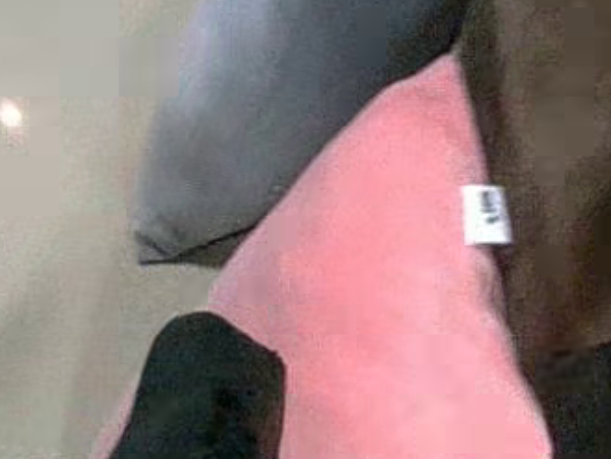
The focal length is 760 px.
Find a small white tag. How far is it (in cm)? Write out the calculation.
Location: (485, 212)
Edges: (462, 216), (508, 214)
Size in the image = √((508 - 462)² + (216 - 214)²) = 46 px
True size ≈ 1.8 cm
Depth = focal length · true size / size in the image = 760 · 1.8 / 46 = 29.7 cm
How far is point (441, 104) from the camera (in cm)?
33.4
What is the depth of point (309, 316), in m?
0.284
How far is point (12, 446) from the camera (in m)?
0.598
